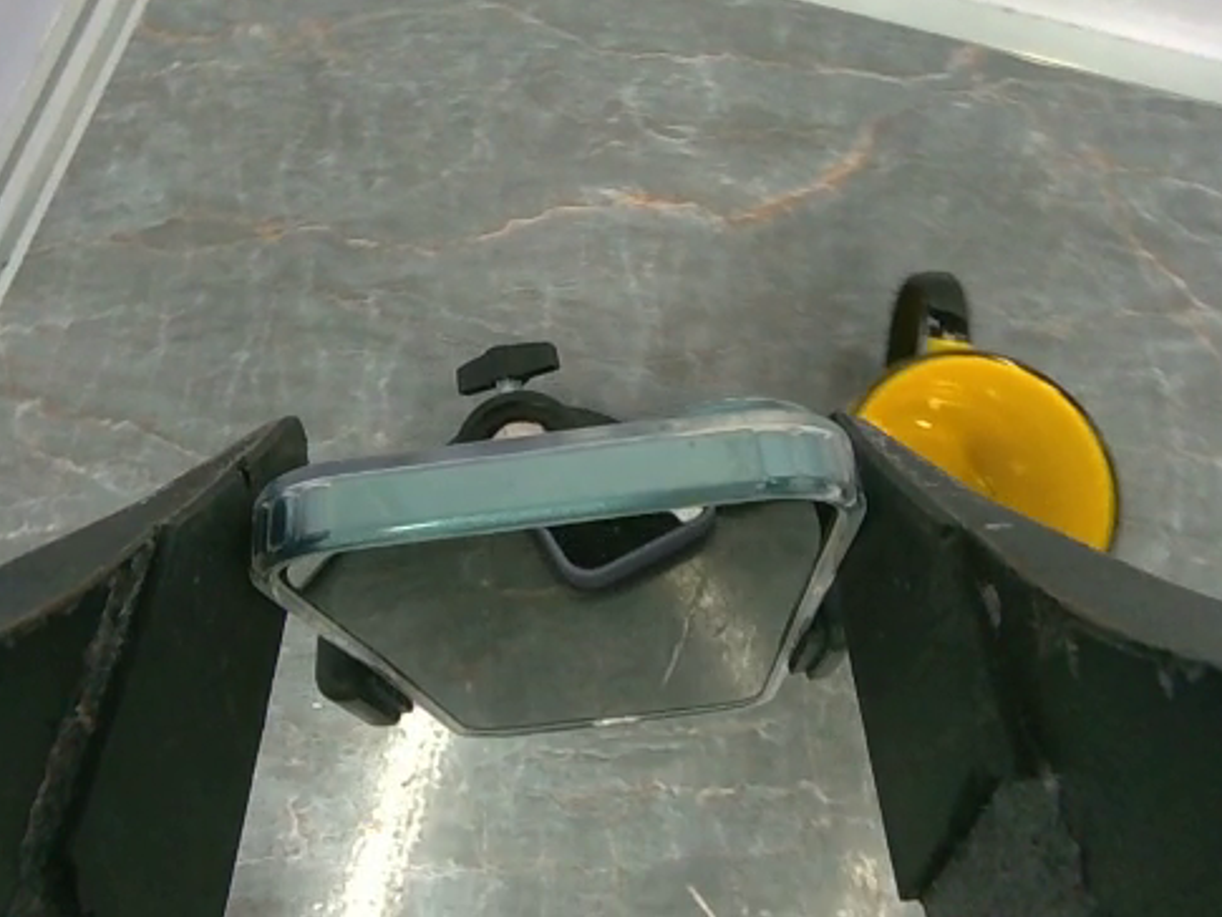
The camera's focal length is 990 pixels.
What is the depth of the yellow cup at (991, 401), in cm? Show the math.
Real span ≈ 9.1 cm
Opposite edges: (891, 336), (1114, 482)
Span in pixels = √((1114 - 891)² + (482 - 336)²) = 267 px
Distance = focal length · real span / span in pixels = 990 · 9.1 / 267 = 33.7 cm
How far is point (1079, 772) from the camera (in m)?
0.072
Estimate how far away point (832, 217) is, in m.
0.424
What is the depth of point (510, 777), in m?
0.367
